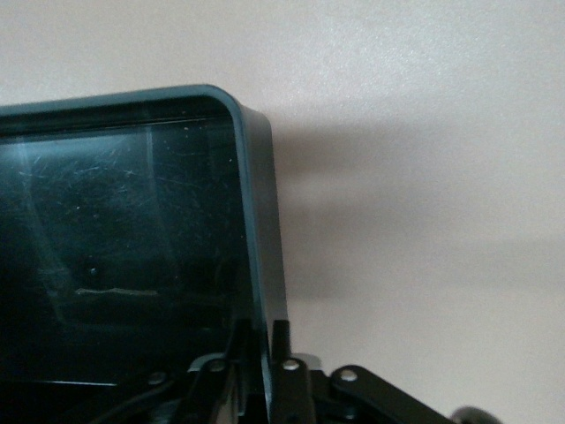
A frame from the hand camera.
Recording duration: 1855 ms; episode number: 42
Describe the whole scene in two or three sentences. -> A dark, open container with rounded corners fills much of the left side, against a plain pale surface. The black jaws of a gripper come up from the bottom, one on each side of the container's edge. A soft shadow falls to the right of the container.
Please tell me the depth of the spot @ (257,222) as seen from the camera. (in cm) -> 14.2
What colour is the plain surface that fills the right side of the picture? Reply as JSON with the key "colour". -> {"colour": "beige"}
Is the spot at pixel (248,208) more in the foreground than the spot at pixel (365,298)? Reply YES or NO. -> YES
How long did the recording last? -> The recording lasted 1855 ms.
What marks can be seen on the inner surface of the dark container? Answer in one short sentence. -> It has many fine scratches and scuffs, including a pale horizontal streak.
